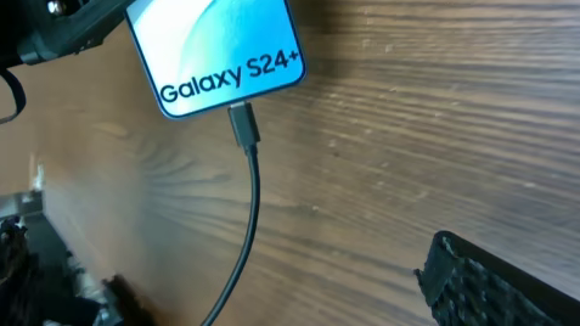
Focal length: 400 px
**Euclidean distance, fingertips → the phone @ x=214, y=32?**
About 113 mm.

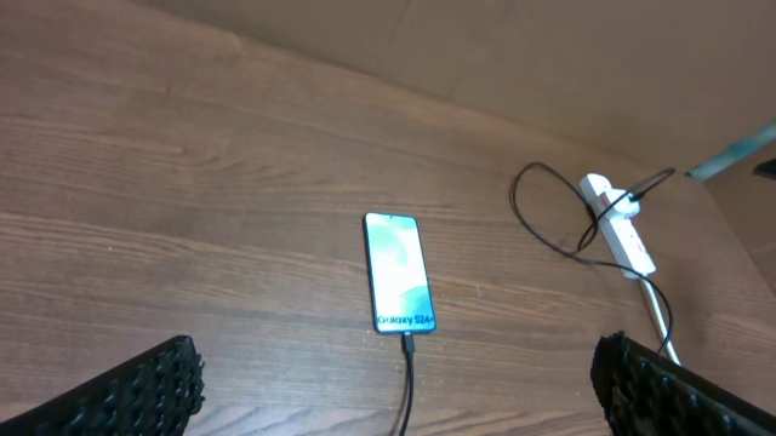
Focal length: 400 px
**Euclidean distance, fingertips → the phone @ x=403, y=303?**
About 373 mm.

